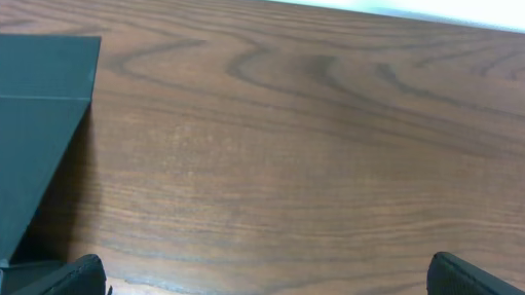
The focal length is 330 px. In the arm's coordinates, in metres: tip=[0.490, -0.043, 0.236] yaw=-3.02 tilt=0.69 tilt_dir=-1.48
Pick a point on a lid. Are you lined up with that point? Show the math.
Lid: at (13, 78)
Going straight down, the gripper lands at: (255, 257)
Error right in the image ≈ -0.269 m
Error up in the image ≈ 0.186 m
Image right, in the arm's axes = (cos(yaw), sin(yaw)) = (cos(-3.02), sin(-3.02)) = (-0.993, -0.121)
Image up, in the arm's axes = (-sin(yaw), cos(yaw)) = (0.121, -0.993)
Move = error right × image right + error up × image up = -0.269 × (-0.993, -0.121) + 0.186 × (0.121, -0.993) = (0.290, -0.152) m
New position = tip + move = (0.490, -0.043) + (0.290, -0.152) = (0.780, -0.195) m
Length of the move = √(0.290² + (-0.152)²) = 0.327 m
Lined up (within 0.02 m)? 0.327 ≥ 0.02, so no
